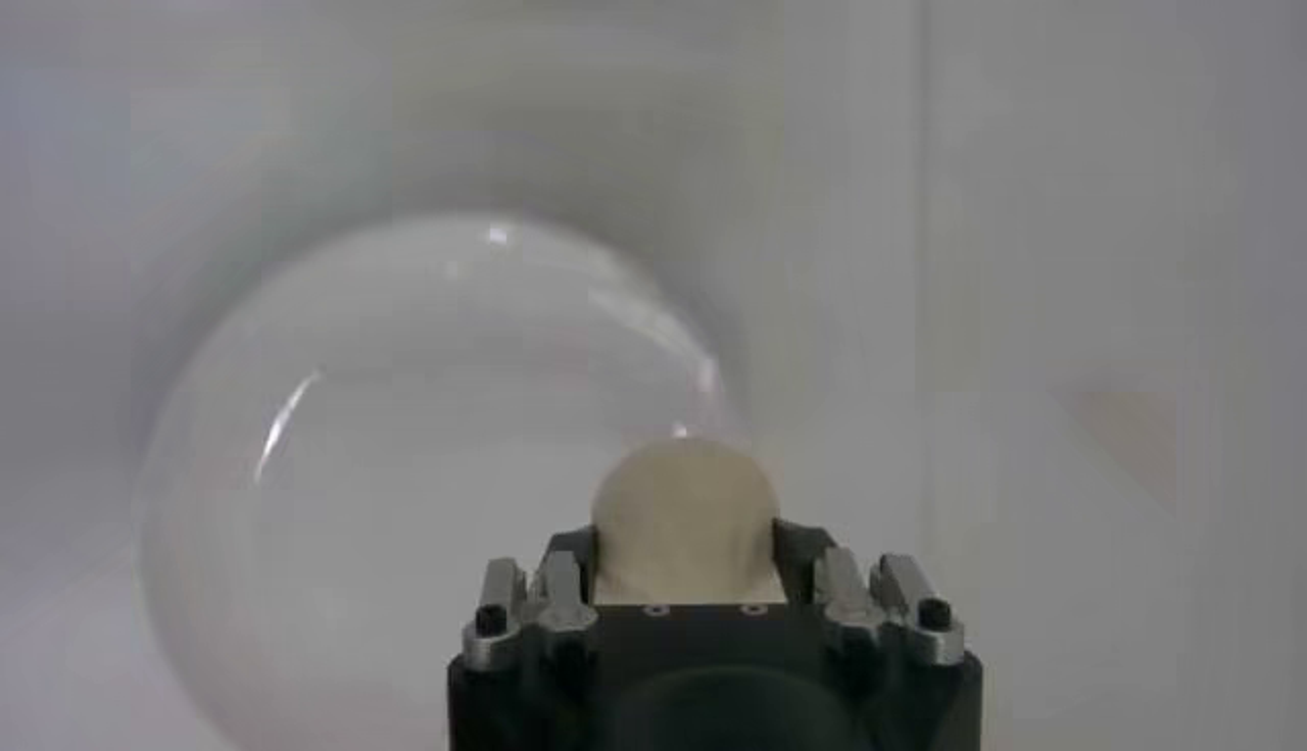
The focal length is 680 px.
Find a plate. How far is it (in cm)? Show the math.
Position in the image: (307, 511)
Opposite edges: (186, 686), (601, 244)
Size in the image = √((601 - 186)² + (686 - 244)²) = 606 px
Physical size ≈ 30.2 cm
Distance from the camera = focal length × physical size / size in the image = 680 × 30.2 / 606 = 33.9 cm
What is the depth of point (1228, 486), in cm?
61.5
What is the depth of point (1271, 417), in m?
0.634
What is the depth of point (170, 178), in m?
0.320
